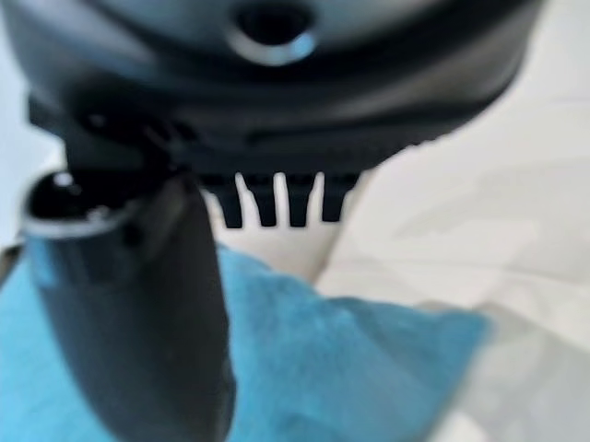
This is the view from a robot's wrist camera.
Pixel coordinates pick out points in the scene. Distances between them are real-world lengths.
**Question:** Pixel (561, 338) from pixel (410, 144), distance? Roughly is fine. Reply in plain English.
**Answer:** Between pixel (561, 338) and pixel (410, 144), the distance is 22 centimetres.

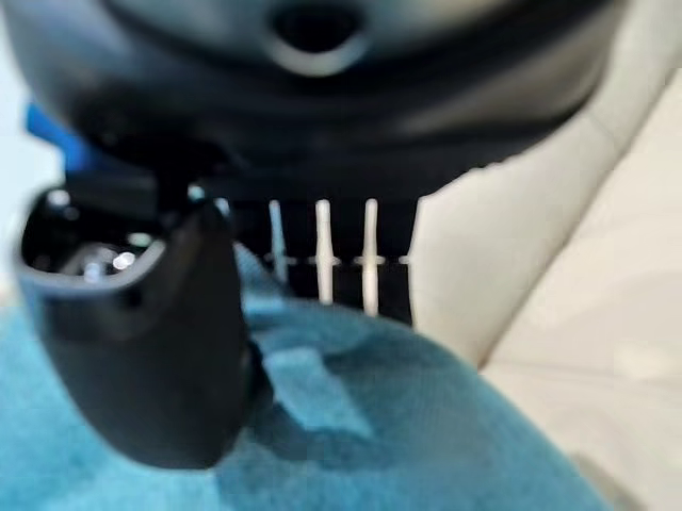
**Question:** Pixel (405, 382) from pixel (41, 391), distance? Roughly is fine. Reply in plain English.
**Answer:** Between pixel (405, 382) and pixel (41, 391), the distance is 11 centimetres.

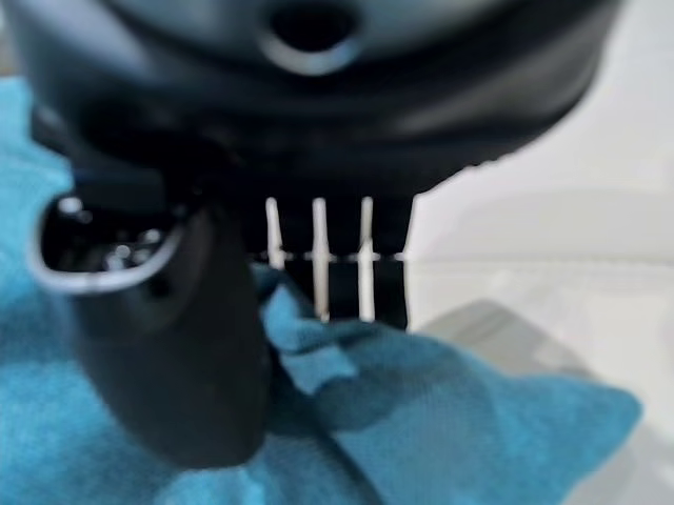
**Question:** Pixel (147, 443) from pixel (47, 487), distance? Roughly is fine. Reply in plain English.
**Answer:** Between pixel (147, 443) and pixel (47, 487), the distance is 4 centimetres.

